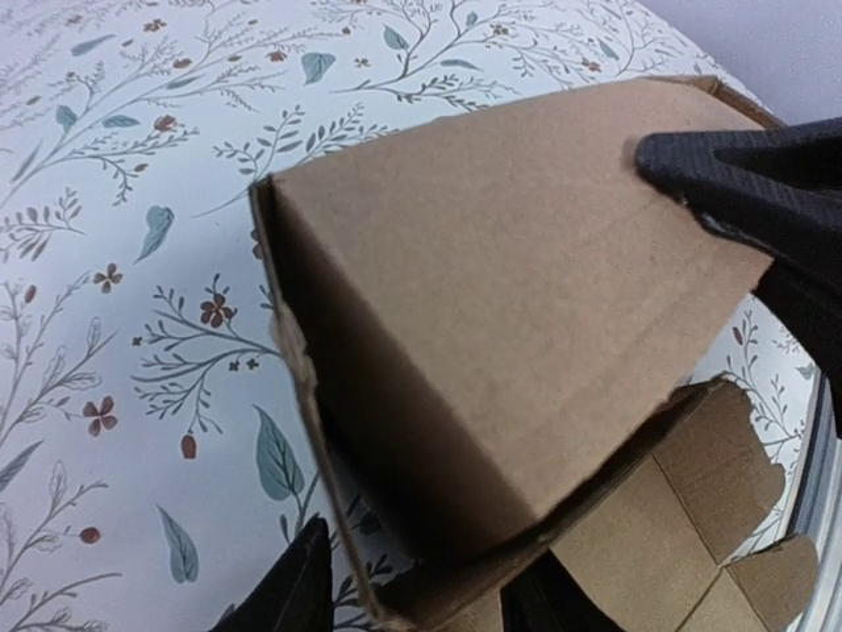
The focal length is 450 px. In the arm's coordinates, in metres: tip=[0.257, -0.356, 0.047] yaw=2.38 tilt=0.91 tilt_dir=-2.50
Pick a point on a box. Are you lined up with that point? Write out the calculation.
Box: at (497, 299)
Where the gripper would land if lowered vertically: (388, 534)
Gap right in the picture ~ -0.004 m
Gap up in the picture ~ 0.031 m
Picture right, in the arm's axes = (cos(yaw), sin(yaw)) = (cos(2.38), sin(2.38)) = (-0.724, 0.690)
Picture up, in the arm's axes = (-sin(yaw), cos(yaw)) = (-0.690, -0.724)
Move = gap right * picture right + gap up * picture up = -0.004 * (-0.724, 0.690) + 0.031 * (-0.690, -0.724) = (-0.018, -0.025) m
Goal = tip + move = (0.257, -0.356) + (-0.018, -0.025) = (0.239, -0.381) m
Length of the move = sqrt((-0.018)**2 + (-0.025)**2) = 0.031 m
Lined up (within 0.02 m)? 0.031 >= 0.02, so no
